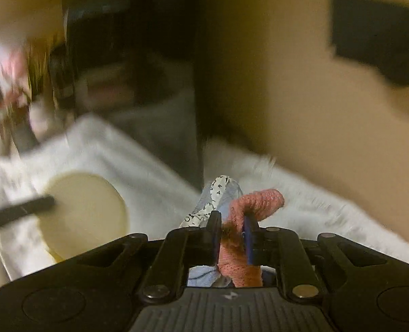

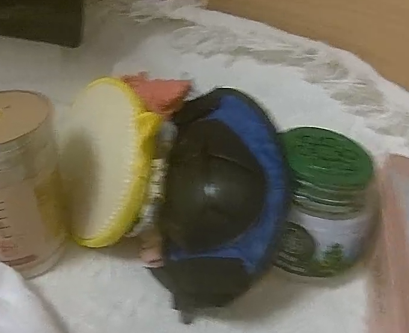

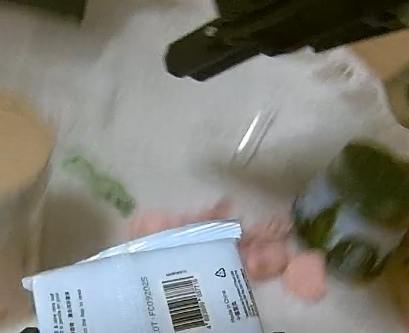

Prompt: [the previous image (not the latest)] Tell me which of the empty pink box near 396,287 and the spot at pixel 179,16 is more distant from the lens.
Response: The spot at pixel 179,16.

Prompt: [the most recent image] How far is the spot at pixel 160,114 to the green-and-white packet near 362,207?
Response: Approximately 175mm.

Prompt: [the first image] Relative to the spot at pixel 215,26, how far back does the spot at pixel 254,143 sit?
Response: Approximately 67mm.

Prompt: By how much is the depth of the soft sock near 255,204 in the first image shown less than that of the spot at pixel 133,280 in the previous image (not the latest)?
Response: 146mm.

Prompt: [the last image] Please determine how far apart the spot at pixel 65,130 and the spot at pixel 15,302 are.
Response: Approximately 167mm.

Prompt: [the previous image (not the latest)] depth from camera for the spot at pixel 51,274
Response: Approximately 271mm.

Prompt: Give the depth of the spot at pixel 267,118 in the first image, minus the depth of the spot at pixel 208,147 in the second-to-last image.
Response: 142mm.

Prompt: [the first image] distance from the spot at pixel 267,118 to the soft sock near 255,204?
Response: Approximately 301mm.

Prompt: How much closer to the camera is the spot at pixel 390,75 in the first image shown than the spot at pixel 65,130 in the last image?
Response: 142mm.

